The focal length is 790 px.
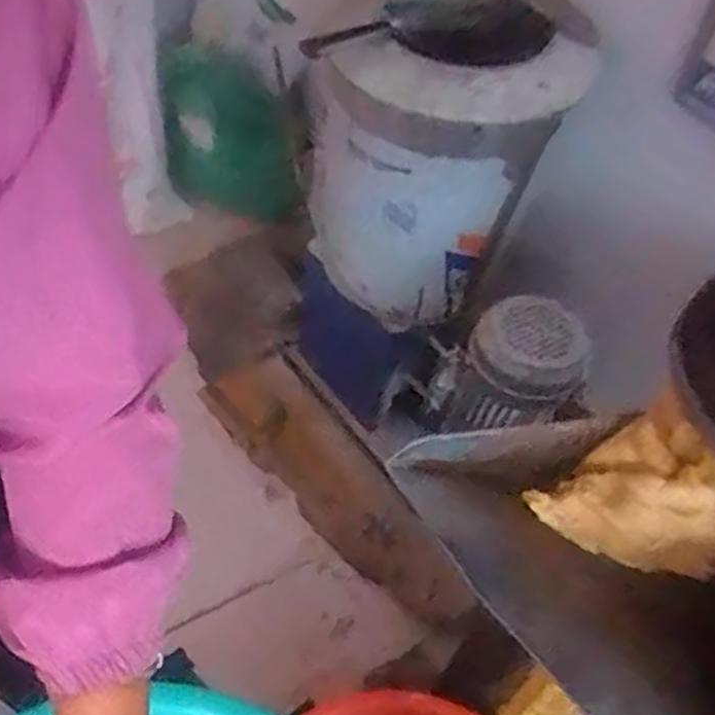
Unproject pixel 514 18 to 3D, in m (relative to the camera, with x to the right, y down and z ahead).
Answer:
(0.204, -0.453, 1.134)

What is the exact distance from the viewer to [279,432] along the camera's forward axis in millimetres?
1510

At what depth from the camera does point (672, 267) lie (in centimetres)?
127.5

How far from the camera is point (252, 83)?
1690 mm

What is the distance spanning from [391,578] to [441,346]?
0.40 meters

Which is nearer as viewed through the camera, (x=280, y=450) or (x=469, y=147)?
(x=469, y=147)

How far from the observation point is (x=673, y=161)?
1.17 meters

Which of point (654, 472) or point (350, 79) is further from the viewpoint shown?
point (350, 79)

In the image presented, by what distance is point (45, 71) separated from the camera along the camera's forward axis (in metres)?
0.26

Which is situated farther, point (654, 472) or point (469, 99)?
point (469, 99)

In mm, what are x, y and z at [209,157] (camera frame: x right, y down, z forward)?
(-332, -440, 1751)

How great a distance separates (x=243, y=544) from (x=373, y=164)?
2.329 ft

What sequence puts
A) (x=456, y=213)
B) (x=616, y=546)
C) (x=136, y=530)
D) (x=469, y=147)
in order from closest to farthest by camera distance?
(x=616, y=546), (x=136, y=530), (x=469, y=147), (x=456, y=213)

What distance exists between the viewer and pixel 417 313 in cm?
130.8

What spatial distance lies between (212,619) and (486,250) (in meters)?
0.74

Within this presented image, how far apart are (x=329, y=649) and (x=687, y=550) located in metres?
1.04

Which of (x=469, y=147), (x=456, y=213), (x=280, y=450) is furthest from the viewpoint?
(x=280, y=450)

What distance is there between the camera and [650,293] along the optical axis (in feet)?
4.35

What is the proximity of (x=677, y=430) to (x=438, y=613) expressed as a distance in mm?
1021

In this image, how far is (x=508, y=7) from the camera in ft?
3.75

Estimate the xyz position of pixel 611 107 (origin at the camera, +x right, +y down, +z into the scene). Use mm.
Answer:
(354, -354, 1217)

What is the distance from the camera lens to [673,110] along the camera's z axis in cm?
112.4

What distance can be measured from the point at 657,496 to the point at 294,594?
1098mm
